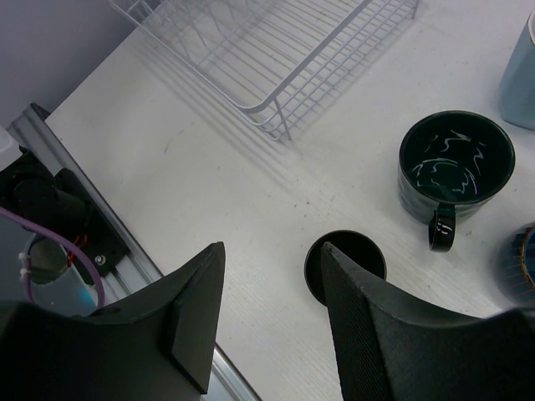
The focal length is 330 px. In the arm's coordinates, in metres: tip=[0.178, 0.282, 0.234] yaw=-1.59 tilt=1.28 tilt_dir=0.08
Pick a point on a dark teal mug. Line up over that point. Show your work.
Dark teal mug: pixel (456, 154)
Spot straight below the gripper: (335, 298)
Error right in the picture ≈ 0.135 m
Error up in the picture ≈ 0.136 m
Picture right, in the arm's axes = (cos(yaw), sin(yaw)) = (cos(-1.59), sin(-1.59)) = (-0.019, -1.000)
Picture up, in the arm's axes = (-sin(yaw), cos(yaw)) = (1.000, -0.019)
Move = error right · picture right + error up · picture up = 0.135 · (-0.019, -1.000) + 0.136 · (1.000, -0.019) = (0.133, -0.138) m
Target = tip + move = (0.178, 0.282) + (0.133, -0.138) = (0.311, 0.144) m
Distance to move = √(0.133² + (-0.138)²) = 0.192 m
Lined up before moving (within 0.02 m)? 0.192 ≥ 0.02, so no
